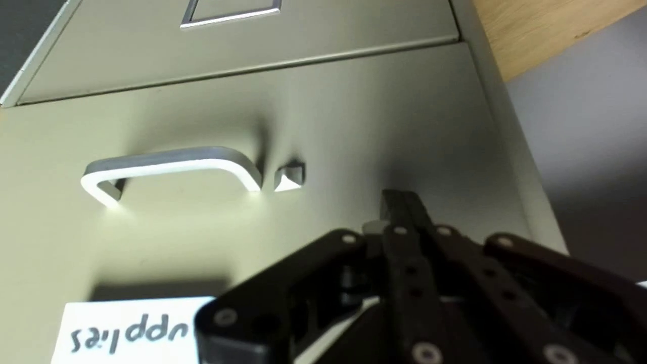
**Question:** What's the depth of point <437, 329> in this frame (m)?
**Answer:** 0.074

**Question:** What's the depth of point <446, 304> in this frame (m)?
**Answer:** 0.094

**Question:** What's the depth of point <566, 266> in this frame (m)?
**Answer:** 0.107

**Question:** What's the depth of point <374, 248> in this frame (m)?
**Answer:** 0.125

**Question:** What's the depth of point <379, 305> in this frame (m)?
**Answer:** 0.094

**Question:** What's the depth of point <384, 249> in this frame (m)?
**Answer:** 0.113

